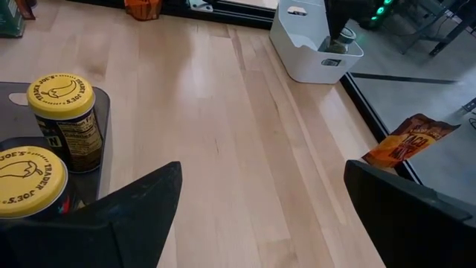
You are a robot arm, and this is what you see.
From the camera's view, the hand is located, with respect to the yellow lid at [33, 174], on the right.
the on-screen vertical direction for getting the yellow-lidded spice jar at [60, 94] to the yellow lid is down
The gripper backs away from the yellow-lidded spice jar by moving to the right.
